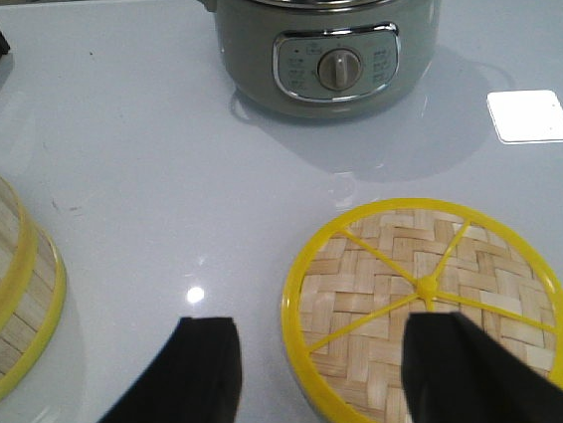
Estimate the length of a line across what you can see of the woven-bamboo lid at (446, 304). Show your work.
Physical size ≈ 21.9 cm
Edge pixels: (299, 379), (540, 257)
Apparent size = √((540 − 299)² + (379 − 257)²) = 270 px
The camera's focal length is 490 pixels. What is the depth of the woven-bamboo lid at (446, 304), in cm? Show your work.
Depth = focal length × physical size / apparent size = 490 × 21.9 / 270 = 39.7 cm
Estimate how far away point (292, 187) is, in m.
0.49
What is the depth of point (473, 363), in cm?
9.0
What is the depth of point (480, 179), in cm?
48.3
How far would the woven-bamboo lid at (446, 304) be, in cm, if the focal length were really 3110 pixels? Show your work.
Depth = focal length × physical size / apparent size = 3110 × 21.9 / 270 = 252.3 cm
